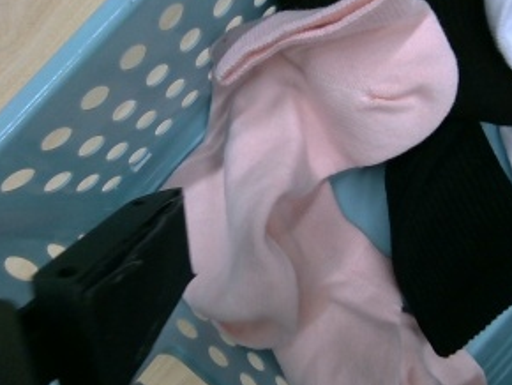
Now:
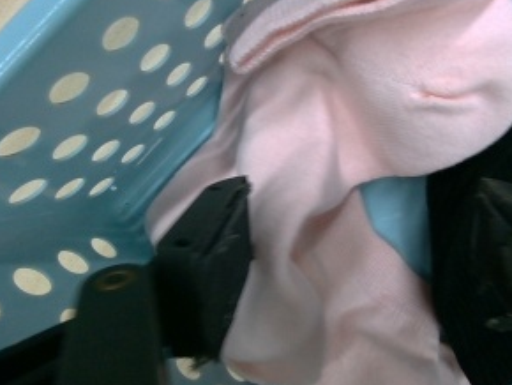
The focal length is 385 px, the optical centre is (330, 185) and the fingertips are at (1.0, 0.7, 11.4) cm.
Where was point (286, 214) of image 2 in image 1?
[262, 196]
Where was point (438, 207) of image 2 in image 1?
[393, 192]
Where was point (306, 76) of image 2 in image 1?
[279, 88]
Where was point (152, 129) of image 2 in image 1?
[154, 134]
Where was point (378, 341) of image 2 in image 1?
[348, 308]
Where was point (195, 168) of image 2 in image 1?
[188, 168]
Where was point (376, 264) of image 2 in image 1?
[346, 244]
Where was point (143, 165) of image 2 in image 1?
[147, 165]
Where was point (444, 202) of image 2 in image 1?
[396, 187]
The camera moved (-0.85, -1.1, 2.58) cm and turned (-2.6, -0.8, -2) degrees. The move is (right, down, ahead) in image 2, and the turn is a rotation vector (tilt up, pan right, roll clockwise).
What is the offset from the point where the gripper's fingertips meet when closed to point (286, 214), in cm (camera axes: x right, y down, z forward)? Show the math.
Match in image 1: (262, 196)
Lens distortion: small
Corrected for the turn = (262, 196) rotated by (2.6, 0.8, 2) degrees = (268, 176)
Parallax in y = 176 − 214 = -38 px
Pixels from centre = 176 − 185 = -9 px
Depth = (focal length × move down − pixels from centre × move ahead) / parallax = (385 × (-1.1) − (-9) × 2.58) / (-38) = (-423.5 − (-23.22)) / (-38) = -400.28 / (-38) = 10.5 cm
Right of the camera = (x − centre x) × depth / focal length = (286 − 330) × 10.5 / 385 = -1.2 cm
Down from the camera = (y − centre y) × depth / focal length = (214 − 185) × 10.5 / 385 = 0.8 cm
From the fingertips = (right, down, depth) − fingertips = (-1.2, 0.8, 10.5) − (1.0, 0.7, 11.4) = (-2.2, 0.1, -0.9) cm
If I closed now, would that point be between the fingertips? maybe
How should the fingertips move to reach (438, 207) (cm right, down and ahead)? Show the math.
Match in image 1: (393, 192)
Lens distortion: small
Corrected for the turn = (393, 192) rotated by (2.6, 0.8, 2) degrees = (399, 177)
Parallax in x = 399 − 438 = -39 px
Pixels from centre = 399 − 330 = 69 px
Depth = (focal length × move right − pixels from centre × move ahead) / parallax = (385 × (-0.85) − 69 × 2.58) / (-39) = (-327.25 − 178.02) / (-39) = -505.27 / (-39) = 13.0 cm
Right of the camera = (x − centre x) × depth / focal length = (438 − 330) × 13.0 / 385 = 3.6 cm
Down from the camera = (y − centre y) × depth / focal length = (207 − 185) × 13.0 / 385 = 0.7 cm
From the fingertips = (right, down, depth) − fingertips = (3.6, 0.7, 13.0) − (1.0, 0.7, 11.4) = (2.6, 0.0, 1.6) cm
If I closed now, would that point be between the fingertips? maybe
